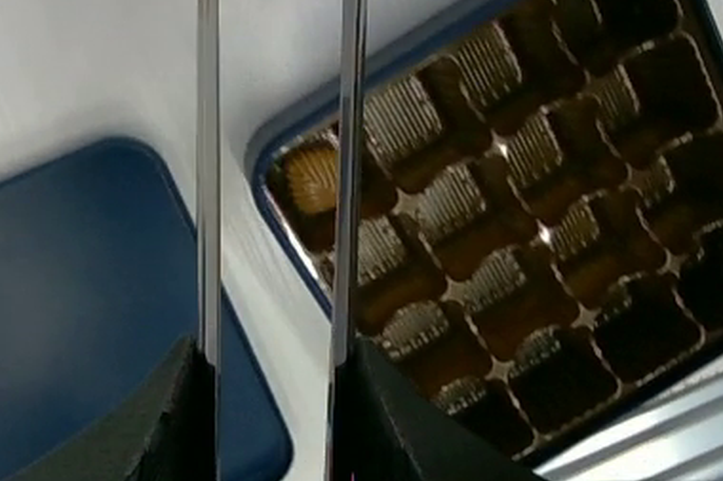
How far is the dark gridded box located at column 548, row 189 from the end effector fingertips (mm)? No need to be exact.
215 millimeters.
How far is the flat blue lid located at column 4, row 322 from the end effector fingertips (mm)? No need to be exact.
224 millimeters.
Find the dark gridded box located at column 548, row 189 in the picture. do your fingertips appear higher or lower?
Lower.
